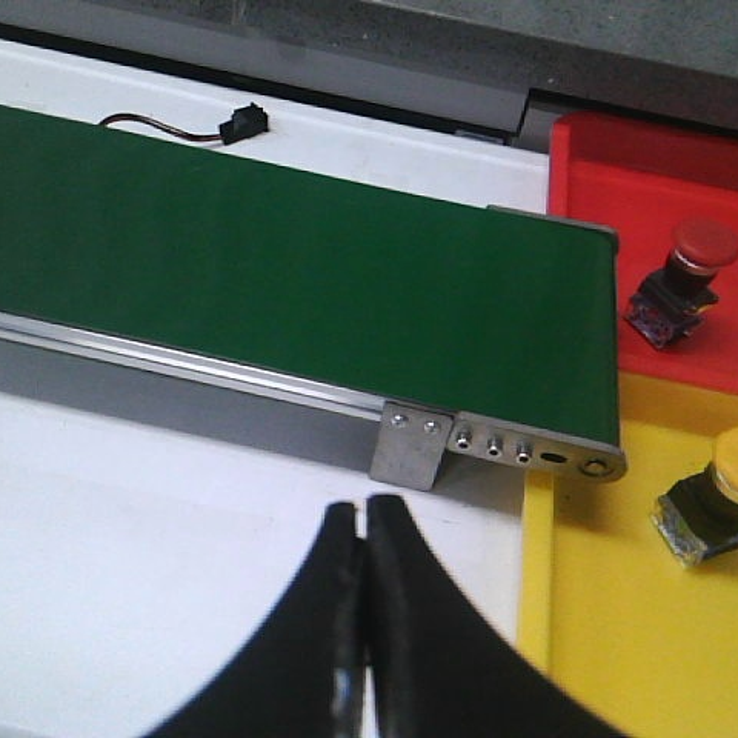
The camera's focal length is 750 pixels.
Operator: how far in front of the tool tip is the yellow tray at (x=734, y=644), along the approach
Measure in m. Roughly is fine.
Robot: 0.18
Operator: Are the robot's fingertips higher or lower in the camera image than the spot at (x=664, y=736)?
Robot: higher
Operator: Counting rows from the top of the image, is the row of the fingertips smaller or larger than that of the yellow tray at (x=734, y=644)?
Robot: smaller
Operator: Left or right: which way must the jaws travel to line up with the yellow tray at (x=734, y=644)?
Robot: right
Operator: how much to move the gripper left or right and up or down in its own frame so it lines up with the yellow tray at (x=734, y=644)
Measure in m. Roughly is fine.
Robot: 0.17 to the right and 0.18 down
